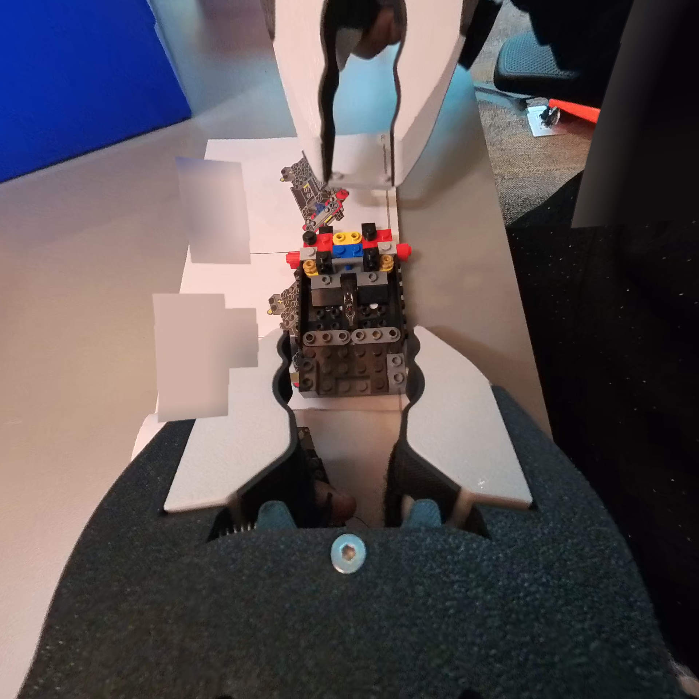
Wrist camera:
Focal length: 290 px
In this image, the depth of the table at (75, 302) is roughly 173 mm.
The vector from the plate at (359, 181) to the car at (350, 321) has a length of 105 mm.
Seen from the camera, the booklet at (234, 280) lies at a depth of 172 mm.
The camera's distance to the car at (350, 321) comes out to 143 mm.
The camera sees the spot at pixel (196, 447) at a depth of 73 mm.
